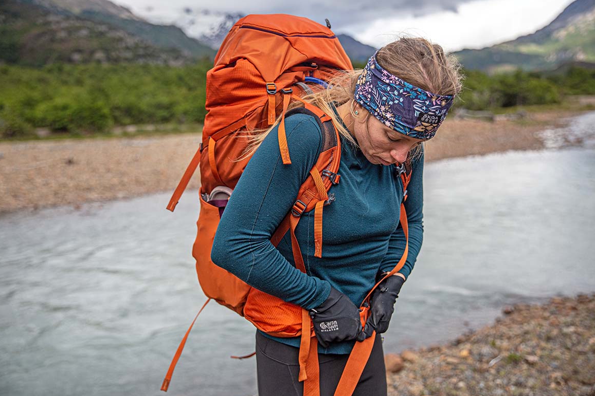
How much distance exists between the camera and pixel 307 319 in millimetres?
1400

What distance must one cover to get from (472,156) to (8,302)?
14639 millimetres

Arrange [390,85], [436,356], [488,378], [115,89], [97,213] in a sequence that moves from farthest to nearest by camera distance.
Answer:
[115,89], [97,213], [436,356], [488,378], [390,85]

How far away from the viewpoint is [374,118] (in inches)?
52.9

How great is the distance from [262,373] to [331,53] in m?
1.04

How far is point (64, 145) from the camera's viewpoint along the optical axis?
58.2 feet

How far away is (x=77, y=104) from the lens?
2186cm

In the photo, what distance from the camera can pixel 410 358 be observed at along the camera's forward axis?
13.5 ft

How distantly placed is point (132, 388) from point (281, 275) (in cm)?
349

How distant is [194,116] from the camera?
80.7 ft

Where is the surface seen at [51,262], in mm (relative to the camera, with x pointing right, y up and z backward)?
(-3457, -909, -6872)

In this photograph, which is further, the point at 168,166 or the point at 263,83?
the point at 168,166

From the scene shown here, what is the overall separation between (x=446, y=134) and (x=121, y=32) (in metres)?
72.4

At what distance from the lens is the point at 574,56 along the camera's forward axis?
231ft

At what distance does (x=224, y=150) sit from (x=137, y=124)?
24.0m

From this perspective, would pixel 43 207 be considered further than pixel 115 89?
No

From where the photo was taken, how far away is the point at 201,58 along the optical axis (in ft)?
155

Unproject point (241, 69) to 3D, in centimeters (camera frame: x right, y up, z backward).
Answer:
(-16, 37, -142)

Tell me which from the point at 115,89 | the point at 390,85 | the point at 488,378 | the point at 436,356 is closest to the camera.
the point at 390,85

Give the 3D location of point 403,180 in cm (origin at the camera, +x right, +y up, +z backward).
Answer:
(34, 6, -158)

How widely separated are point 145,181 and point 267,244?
11.3 meters

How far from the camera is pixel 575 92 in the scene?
166 ft

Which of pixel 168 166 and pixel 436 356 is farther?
pixel 168 166
